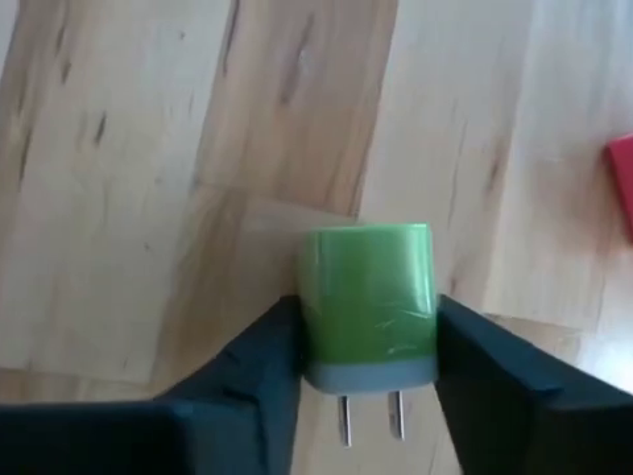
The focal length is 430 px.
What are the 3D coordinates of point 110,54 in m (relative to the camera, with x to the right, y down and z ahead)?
(-0.047, -0.042, 0.098)

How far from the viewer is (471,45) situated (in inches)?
4.72

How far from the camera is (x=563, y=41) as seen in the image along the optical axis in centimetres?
12.7

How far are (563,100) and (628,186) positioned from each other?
3.5 centimetres

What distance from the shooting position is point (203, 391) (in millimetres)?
61

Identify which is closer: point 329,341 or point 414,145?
point 329,341

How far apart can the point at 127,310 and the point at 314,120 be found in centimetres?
6.4

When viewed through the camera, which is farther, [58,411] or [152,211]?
[152,211]

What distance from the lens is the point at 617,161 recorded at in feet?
0.430

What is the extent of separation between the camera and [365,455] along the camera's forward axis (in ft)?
0.366

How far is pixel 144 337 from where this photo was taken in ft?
0.327

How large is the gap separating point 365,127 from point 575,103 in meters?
0.070

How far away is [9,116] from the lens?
94 millimetres

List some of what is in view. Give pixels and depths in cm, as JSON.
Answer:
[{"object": "green plug", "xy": [369, 297], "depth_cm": 8.7}]

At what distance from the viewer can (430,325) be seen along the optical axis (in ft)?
0.290

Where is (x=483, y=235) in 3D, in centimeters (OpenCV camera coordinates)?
(4.8, -0.1, 12.0)

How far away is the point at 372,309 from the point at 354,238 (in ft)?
0.049
